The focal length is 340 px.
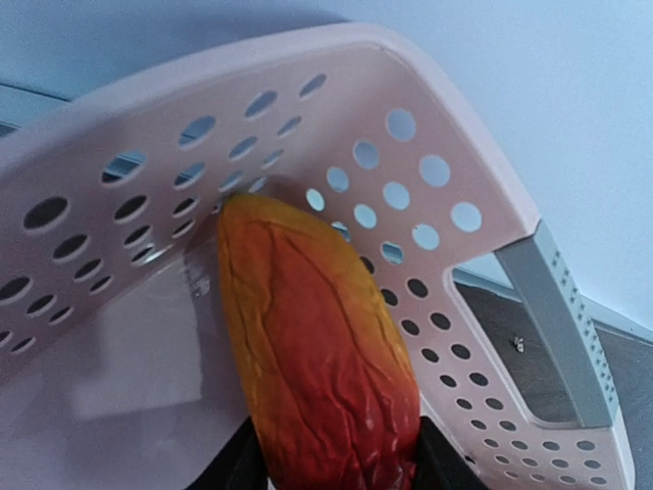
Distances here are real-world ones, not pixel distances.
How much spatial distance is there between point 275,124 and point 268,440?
78mm

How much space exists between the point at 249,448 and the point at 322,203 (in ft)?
0.264

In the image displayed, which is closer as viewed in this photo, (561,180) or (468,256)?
(468,256)

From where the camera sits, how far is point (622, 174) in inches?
4.93

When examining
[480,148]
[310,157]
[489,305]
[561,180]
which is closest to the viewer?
[480,148]

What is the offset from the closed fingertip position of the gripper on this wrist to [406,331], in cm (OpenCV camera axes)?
(2.6, -2.4, 3.4)

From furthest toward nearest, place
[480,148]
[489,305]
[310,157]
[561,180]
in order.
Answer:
[489,305] > [561,180] > [310,157] > [480,148]

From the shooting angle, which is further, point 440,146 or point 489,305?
point 489,305

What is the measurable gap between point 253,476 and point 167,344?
51 millimetres

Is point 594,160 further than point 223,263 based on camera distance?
Yes

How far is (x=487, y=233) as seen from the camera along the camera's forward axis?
8.4cm

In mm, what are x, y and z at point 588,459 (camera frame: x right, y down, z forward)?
(101, 81, 95)

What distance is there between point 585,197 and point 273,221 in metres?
0.157

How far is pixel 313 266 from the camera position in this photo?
0.090 m

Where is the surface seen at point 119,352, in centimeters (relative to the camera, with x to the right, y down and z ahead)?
(-6.9, 3.1, 9.3)

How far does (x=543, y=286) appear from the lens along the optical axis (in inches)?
3.16

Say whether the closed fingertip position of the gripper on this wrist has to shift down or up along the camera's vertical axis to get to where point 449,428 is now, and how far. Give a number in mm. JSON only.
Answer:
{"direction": "down", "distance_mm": 29}

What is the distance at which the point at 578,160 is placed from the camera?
4.95 inches

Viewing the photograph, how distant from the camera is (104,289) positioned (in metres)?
0.084

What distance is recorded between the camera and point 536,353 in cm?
20.3

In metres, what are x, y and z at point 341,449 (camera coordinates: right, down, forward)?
(0.001, 0.046, 0.073)

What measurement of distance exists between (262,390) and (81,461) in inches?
2.83

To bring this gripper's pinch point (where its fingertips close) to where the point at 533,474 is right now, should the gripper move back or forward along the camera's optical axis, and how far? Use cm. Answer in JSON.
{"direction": "forward", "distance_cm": 2.8}

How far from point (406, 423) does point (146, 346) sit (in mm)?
83

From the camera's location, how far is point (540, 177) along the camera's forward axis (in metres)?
0.139

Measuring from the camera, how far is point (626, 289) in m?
0.257

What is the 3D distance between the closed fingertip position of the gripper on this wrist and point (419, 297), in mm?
52
